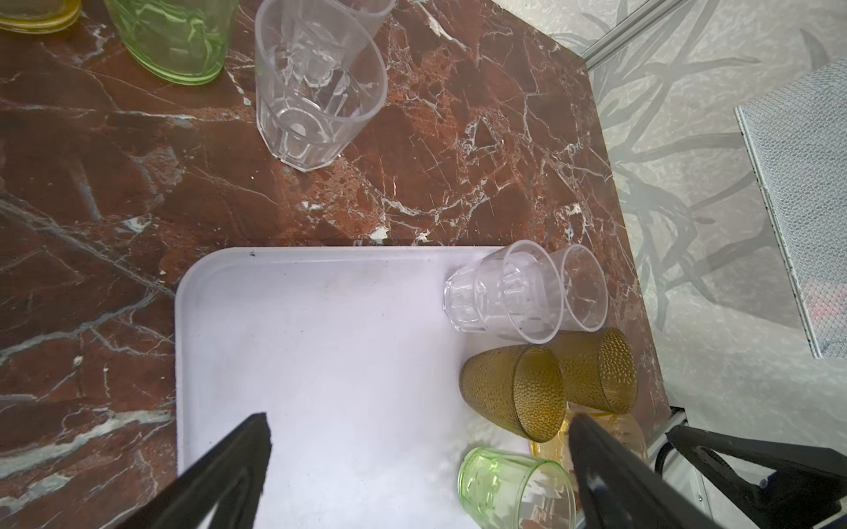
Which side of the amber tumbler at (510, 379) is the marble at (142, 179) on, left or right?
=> left
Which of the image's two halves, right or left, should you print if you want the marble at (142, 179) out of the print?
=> right
